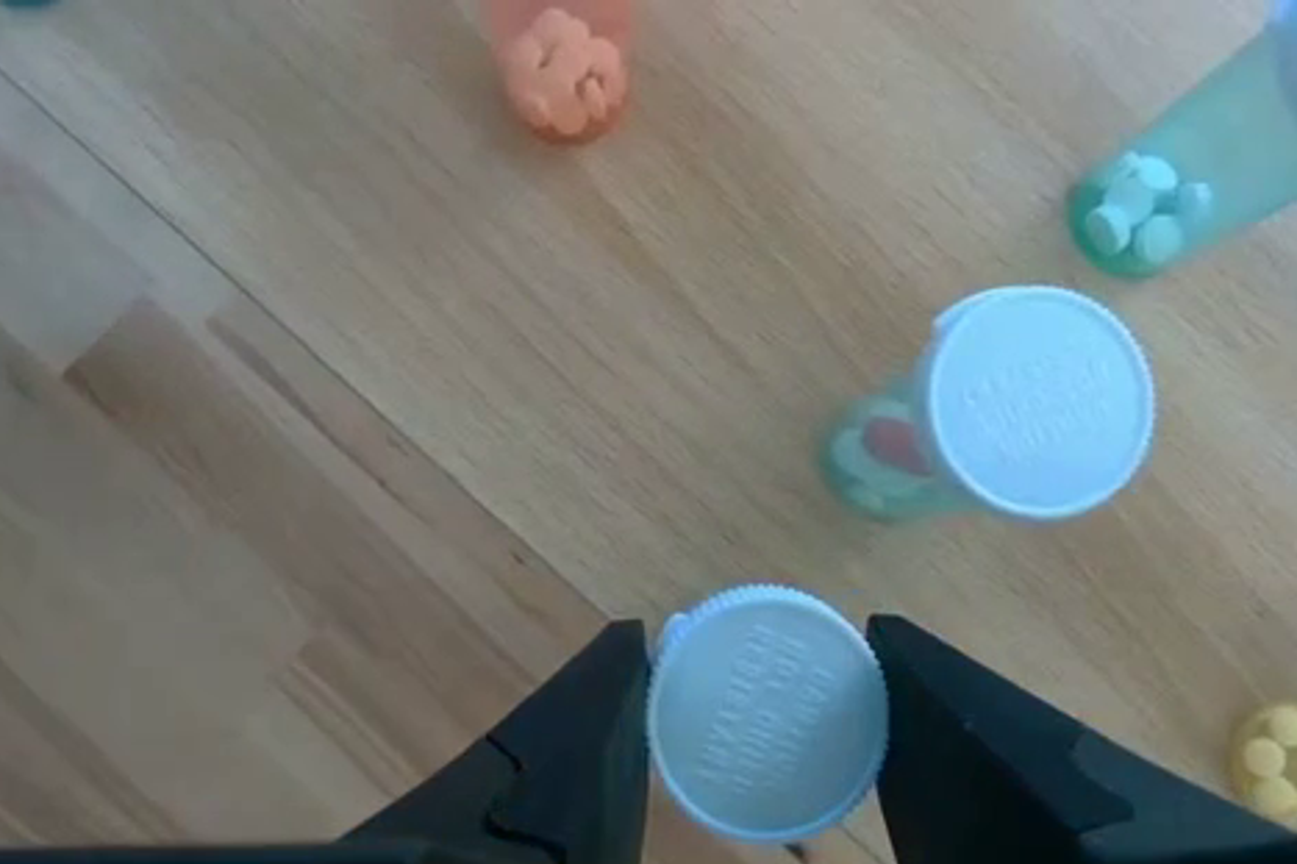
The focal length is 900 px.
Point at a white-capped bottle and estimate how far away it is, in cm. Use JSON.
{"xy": [767, 715], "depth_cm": 9.5}
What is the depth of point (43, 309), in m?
0.29
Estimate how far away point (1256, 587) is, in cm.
16.5
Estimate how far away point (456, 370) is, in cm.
15.7
